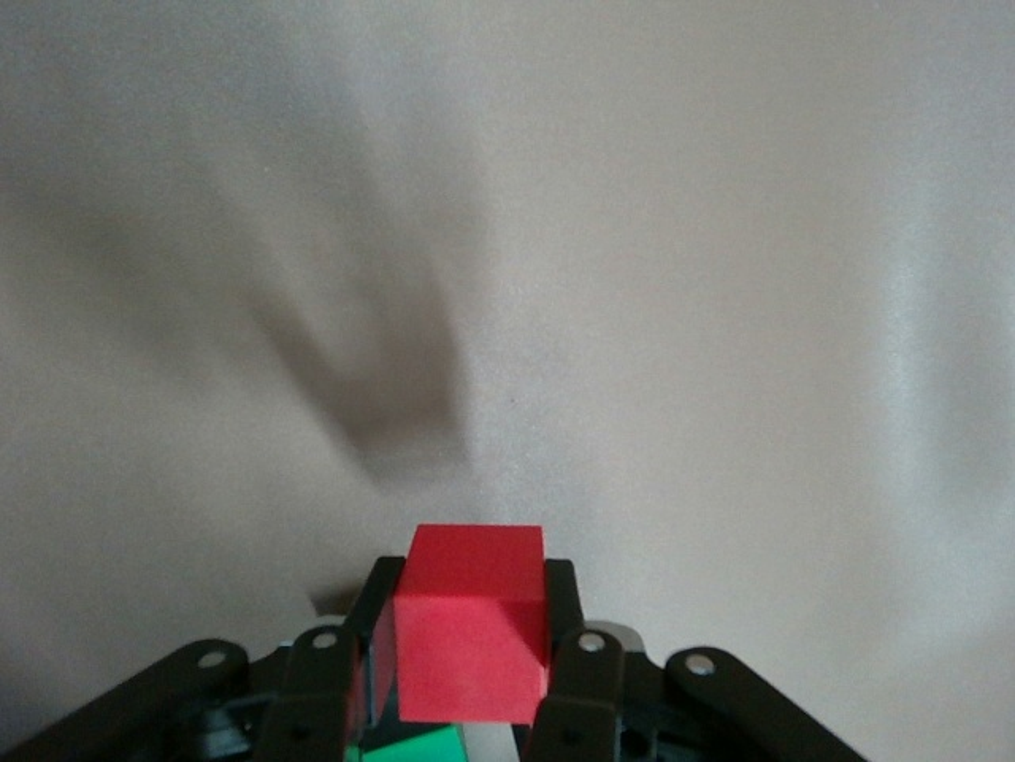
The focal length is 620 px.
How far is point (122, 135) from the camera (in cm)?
16.3
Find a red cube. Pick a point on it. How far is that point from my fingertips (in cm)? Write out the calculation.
Where the fingertips would meet: at (473, 620), depth ≈ 16.4 cm
Red cube: at (470, 596), depth ≈ 14.0 cm
Forward = object depth - fingertip depth = 14.0 - 16.4 = -2.4 cm
Right of the fingertips ≈ 0.1 cm
Down from the fingertips ≈ -1.5 cm
Total distance = √(forward² + right² + down²) = √((-2.4)² + 0.1² + (-1.5)²) = 2.8 cm
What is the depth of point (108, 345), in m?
0.181
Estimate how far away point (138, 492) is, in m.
0.199
